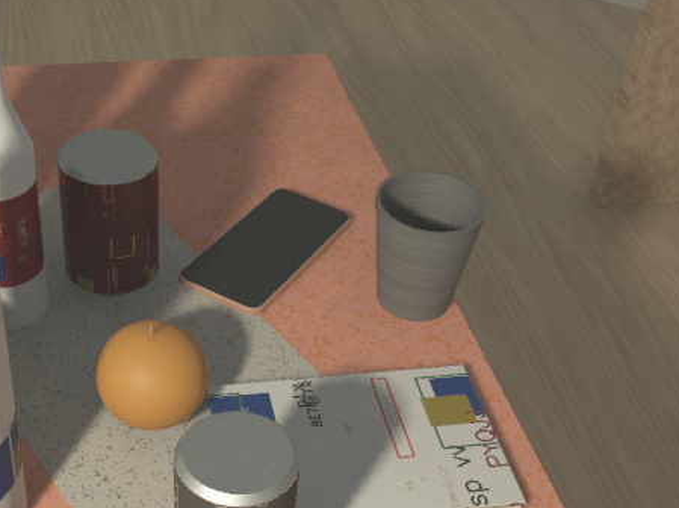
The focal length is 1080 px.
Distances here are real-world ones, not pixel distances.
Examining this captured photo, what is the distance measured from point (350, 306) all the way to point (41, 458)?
275 millimetres

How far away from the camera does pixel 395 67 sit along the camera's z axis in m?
2.628

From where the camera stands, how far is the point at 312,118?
1077 millimetres

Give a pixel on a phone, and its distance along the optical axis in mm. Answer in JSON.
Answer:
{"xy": [265, 251], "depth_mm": 881}

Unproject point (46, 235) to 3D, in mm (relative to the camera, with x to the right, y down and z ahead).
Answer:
(-243, -16, 882)

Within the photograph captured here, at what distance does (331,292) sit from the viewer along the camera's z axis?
861 mm

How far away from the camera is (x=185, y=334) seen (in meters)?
0.707

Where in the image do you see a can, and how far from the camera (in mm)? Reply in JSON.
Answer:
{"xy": [109, 210], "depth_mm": 777}

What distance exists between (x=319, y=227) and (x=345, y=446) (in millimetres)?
251

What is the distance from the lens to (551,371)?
5.936 ft

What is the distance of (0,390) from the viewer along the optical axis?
576 millimetres

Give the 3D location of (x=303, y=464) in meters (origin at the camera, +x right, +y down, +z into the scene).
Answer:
(-0.024, 0.138, 0.699)

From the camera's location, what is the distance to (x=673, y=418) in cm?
175.0

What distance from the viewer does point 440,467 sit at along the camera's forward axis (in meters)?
0.710
